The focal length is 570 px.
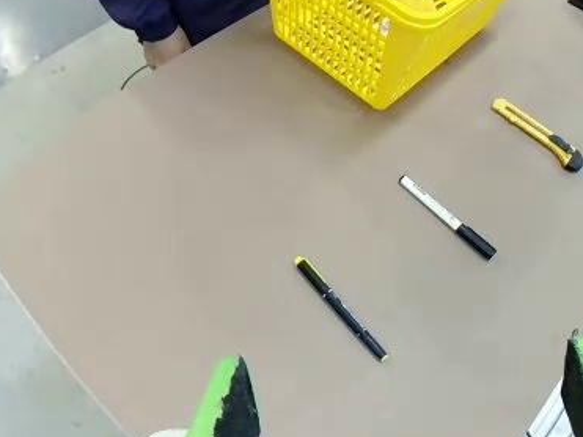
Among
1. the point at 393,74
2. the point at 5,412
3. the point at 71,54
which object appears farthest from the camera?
the point at 71,54

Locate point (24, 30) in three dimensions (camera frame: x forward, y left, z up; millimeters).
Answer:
(1941, 1044, 692)

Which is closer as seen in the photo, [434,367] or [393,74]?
[434,367]

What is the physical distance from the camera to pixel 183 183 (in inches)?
24.23

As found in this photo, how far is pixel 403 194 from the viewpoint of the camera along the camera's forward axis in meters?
0.63

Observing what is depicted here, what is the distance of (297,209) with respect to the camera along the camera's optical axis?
2.007ft

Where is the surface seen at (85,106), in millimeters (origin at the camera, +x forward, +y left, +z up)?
(1779, 688, 359)

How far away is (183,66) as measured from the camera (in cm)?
69.7

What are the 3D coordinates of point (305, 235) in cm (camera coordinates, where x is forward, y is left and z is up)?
(59.7, -1.4, -1.7)

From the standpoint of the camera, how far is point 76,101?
1.79 m

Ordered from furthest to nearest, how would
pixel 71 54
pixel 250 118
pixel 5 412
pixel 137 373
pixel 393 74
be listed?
pixel 71 54 > pixel 5 412 > pixel 250 118 > pixel 393 74 > pixel 137 373

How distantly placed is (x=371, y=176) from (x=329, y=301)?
162 millimetres

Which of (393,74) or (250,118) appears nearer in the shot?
(393,74)

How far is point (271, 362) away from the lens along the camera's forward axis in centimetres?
52.9

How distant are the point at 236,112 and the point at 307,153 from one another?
3.96 inches

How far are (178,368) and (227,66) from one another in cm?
37.9

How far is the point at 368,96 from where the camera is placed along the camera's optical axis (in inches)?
26.24

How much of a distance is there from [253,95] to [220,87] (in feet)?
0.14

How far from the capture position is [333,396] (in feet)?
1.70

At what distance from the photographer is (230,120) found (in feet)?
2.17

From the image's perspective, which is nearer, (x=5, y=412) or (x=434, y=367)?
(x=434, y=367)

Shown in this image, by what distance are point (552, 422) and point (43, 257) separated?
0.64 m

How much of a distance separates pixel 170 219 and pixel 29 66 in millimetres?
1593
